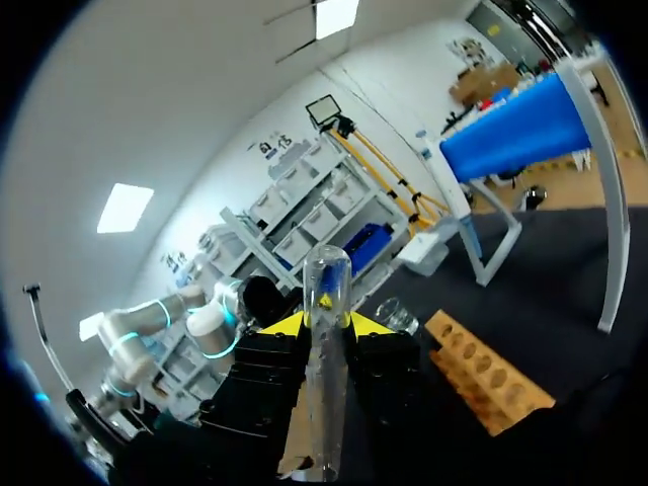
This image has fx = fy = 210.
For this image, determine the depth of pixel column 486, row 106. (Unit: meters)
About 1.27 meters
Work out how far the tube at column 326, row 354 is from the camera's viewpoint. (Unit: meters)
About 0.10 meters
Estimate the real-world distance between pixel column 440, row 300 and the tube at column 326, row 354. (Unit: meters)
About 0.41 meters
